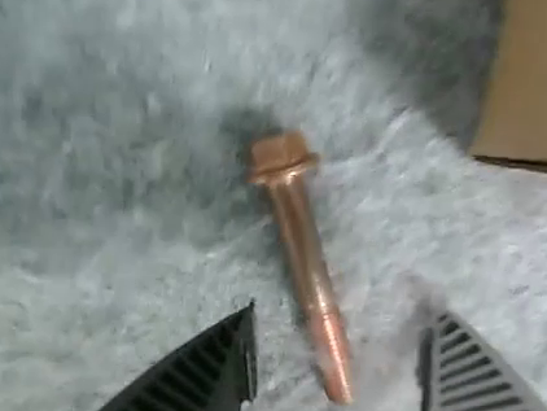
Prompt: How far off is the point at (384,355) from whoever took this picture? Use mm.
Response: Roughly 152 mm

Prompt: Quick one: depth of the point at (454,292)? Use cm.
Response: Roughly 15.0 cm

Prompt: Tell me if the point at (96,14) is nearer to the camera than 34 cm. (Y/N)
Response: Y

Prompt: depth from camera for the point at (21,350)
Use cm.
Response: Roughly 15.2 cm

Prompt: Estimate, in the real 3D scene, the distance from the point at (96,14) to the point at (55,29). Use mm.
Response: Roughly 11 mm

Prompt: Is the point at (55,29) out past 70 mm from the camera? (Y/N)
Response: Y

